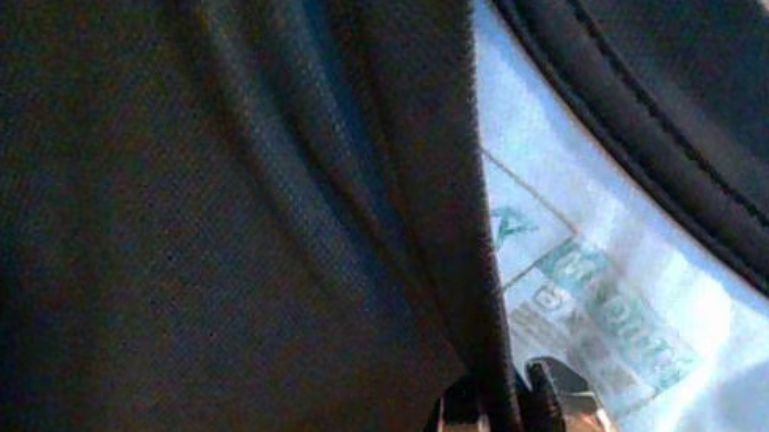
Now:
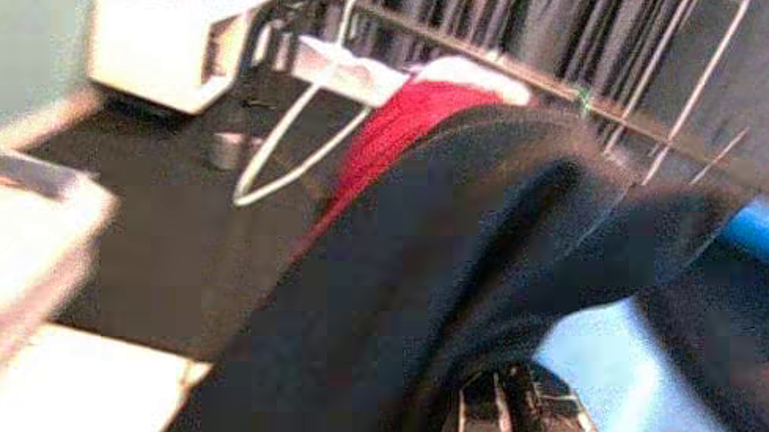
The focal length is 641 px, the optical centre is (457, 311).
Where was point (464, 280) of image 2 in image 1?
moved
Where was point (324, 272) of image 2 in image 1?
moved
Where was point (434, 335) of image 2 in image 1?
moved
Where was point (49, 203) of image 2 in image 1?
out of view
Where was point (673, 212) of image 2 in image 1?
moved
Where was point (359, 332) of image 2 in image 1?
moved
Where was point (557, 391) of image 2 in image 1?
on the gripper
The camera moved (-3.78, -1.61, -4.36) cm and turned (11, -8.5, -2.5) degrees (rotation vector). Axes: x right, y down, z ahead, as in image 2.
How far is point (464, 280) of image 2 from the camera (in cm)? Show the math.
In image 1: it moved, so can't triangulate
Depth by eye ≈ 8.9 cm
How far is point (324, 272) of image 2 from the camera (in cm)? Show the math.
In image 1: it moved, so can't triangulate
Depth by eye ≈ 9.7 cm
